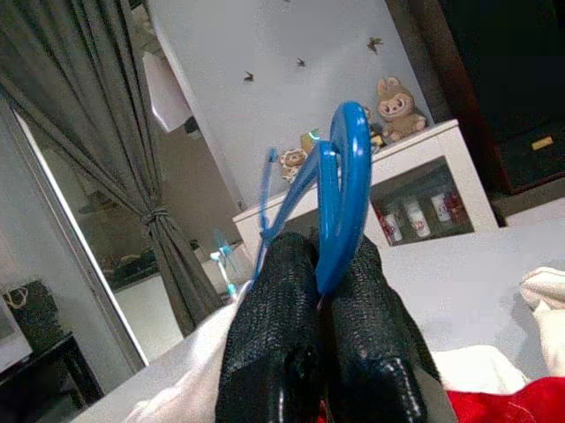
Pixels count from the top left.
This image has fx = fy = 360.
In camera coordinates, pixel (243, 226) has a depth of 117.8 cm.
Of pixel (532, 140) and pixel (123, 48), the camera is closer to pixel (532, 140).
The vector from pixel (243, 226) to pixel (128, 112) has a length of 73.1 cm.
